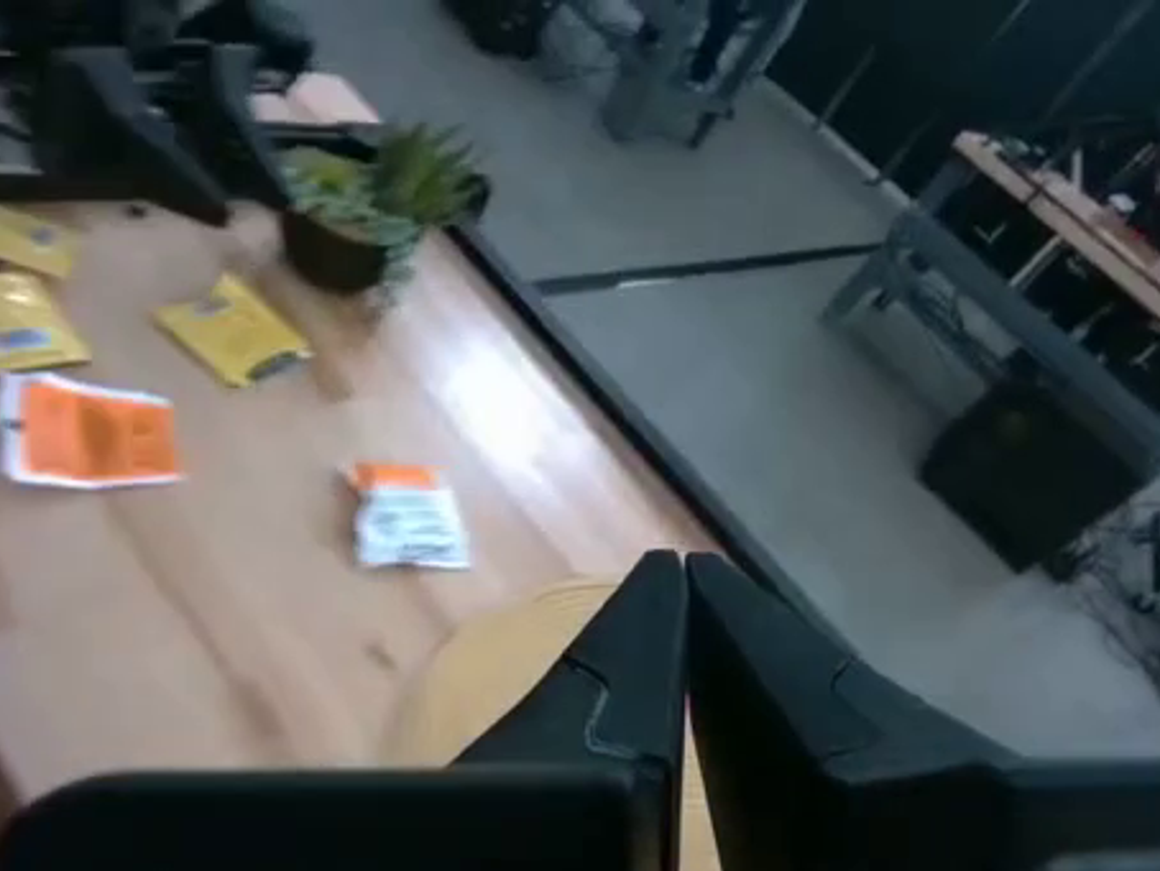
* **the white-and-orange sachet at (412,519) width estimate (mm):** 65
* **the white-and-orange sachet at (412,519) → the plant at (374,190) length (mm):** 235
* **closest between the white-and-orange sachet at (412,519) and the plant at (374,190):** white-and-orange sachet
